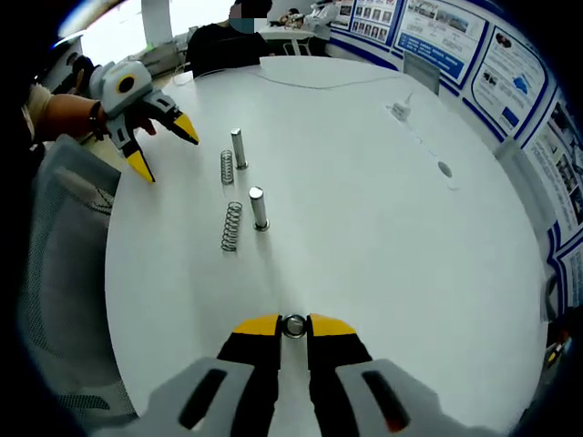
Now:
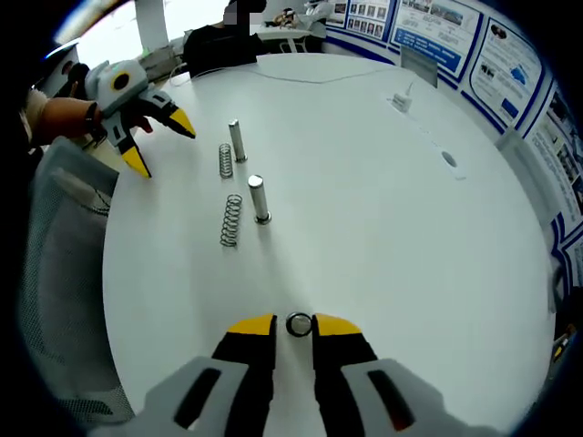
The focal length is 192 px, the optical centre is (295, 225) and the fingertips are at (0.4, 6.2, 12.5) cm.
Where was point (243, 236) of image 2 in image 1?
[242, 242]
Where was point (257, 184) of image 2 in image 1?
[257, 196]
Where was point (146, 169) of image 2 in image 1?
[149, 174]
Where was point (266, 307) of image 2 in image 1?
[263, 309]
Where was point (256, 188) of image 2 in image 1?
[256, 200]
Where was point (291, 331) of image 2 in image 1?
[287, 332]
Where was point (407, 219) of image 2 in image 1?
[400, 229]
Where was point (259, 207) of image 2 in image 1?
[258, 215]
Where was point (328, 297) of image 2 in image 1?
[323, 300]
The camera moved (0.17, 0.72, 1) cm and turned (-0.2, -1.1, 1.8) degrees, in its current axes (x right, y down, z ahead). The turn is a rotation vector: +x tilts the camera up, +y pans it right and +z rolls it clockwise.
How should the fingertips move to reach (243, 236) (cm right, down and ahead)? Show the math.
Same point in image 1: (242, 242)
Lens distortion: small
With the camera's turn undone = (242, 242) rotated by (0.2, 1.1, -1.8) degrees = (247, 243)
Disparity in y = 243 - 236 = 7 px, too small to triangulate
Estimated depth ≈ 18.0 cm
Right of the camera = (x - centre x) * depth / focal length = (243 - 295) * 18.0 / 192 = -4.9 cm
Down from the camera = (y - centre y) * depth / focal length = (236 - 225) * 18.0 / 192 = 1.0 cm
Offset = (right, down, depth) - fingertips = (-4.9, 1.0, 18.0) - (0.4, 6.2, 12.5) = (-5.3, -5.2, 5.5) cm
If I closed now, would that point be between the fingertips? no
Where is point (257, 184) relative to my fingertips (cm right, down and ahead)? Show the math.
Same point in image 1: (257, 196)
Lens distortion: small
With the camera's turn undone = (257, 196) rotated by (0.2, 1.1, -1.8) degrees = (260, 197)
Disparity in y = 197 - 184 = 13 px
Pixels from centre = 197 - 225 = -28 px
Depth = (focal length * move down - pixels from centre * move ahead) / disparity = (192 * 0.72 - (-28) * 1) / 13 = (138.24 - (-28)) / 13 = 166.24 / 13 = 12.8 cm
Right of the camera = (x - centre x) * depth / focal length = (257 - 295) * 12.8 / 192 = -2.5 cm
Down from the camera = (y - centre y) * depth / focal length = (184 - 225) * 12.8 / 192 = -2.7 cm
Offset = (right, down, depth) - fingertips = (-2.5, -2.7, 12.8) - (0.4, 6.2, 12.5) = (-2.9, -8.9, 0.3) cm
If I closed now, would that point be between the fingertips? no
